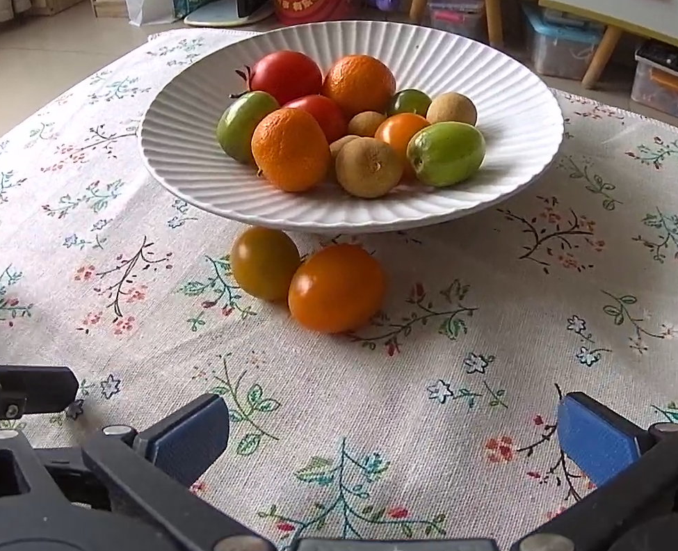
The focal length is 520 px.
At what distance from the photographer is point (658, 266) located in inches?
8.27

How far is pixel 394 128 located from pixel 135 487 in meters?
0.19

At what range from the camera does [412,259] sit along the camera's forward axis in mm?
214

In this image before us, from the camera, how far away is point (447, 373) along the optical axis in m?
0.17

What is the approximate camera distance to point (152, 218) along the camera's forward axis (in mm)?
246

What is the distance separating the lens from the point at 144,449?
88mm

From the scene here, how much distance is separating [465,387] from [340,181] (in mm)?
96

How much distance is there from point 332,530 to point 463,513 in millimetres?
40

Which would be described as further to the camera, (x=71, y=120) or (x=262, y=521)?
(x=71, y=120)

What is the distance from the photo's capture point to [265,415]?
171mm

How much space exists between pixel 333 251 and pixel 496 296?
0.219 feet

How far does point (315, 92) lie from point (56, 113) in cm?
22.3

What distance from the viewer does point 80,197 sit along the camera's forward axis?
26.2cm

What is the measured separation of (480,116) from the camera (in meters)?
0.25

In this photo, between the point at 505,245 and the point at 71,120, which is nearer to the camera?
the point at 505,245

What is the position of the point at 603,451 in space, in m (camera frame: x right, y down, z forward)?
(0.055, 0.038, 0.095)

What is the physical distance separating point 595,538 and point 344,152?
0.575 ft

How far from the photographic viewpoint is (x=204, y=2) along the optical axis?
1411 mm

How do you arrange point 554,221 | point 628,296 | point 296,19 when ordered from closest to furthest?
1. point 628,296
2. point 554,221
3. point 296,19

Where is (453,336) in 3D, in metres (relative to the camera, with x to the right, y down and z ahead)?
(0.042, 0.022, 0.186)

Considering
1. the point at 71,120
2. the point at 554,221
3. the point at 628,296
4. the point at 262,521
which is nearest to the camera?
the point at 262,521

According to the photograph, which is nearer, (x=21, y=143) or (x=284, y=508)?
(x=284, y=508)

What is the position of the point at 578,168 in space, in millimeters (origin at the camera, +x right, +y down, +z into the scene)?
(129, -59, 256)
